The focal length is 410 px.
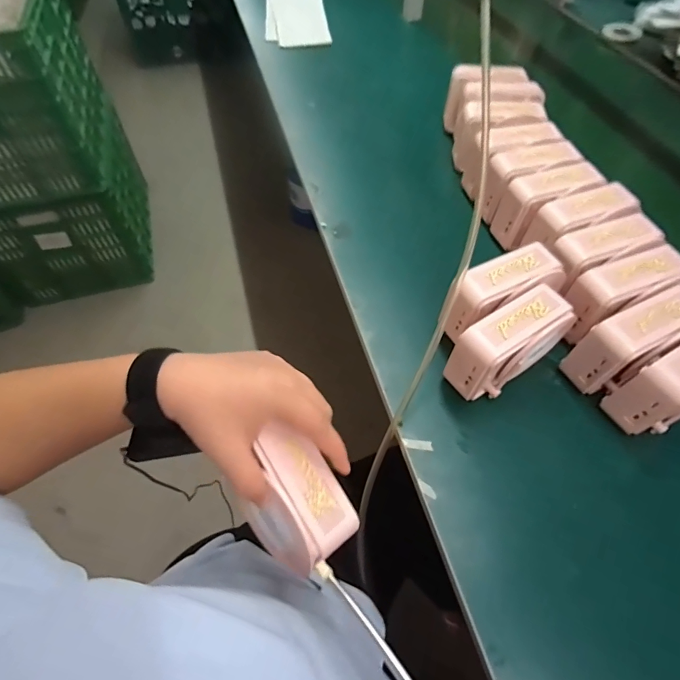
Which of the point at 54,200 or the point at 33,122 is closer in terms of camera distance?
the point at 33,122

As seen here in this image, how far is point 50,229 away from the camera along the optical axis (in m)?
1.263

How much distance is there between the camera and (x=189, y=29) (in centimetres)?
225.1

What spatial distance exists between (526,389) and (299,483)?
29.8 cm

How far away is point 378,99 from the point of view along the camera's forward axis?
1.006 m

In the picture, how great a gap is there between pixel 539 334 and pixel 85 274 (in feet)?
4.950

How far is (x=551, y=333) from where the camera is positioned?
42.5 centimetres

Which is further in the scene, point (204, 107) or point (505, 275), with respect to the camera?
point (204, 107)

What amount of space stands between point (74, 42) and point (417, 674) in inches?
69.50

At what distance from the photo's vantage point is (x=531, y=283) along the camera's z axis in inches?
17.68

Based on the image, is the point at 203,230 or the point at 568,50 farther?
the point at 203,230

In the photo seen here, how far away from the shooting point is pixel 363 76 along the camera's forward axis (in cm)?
100.5

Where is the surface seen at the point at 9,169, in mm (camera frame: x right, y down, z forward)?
(-881, -453, 1094)

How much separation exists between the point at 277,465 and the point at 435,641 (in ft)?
1.359

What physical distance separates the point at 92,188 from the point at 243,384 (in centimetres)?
120.8

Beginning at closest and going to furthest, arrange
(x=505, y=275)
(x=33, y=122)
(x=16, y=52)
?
(x=505, y=275), (x=16, y=52), (x=33, y=122)

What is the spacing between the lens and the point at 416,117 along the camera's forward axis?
100.2cm

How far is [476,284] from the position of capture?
17.73 inches

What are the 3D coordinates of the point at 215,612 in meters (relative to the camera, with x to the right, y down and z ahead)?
(-0.072, 0.158, 0.237)

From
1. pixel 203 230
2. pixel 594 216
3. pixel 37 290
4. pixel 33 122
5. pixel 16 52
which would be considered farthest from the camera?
pixel 203 230

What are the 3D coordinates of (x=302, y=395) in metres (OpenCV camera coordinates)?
(-0.028, 0.043, 0.314)

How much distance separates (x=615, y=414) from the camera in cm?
44.3

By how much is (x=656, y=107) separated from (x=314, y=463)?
4.169 feet
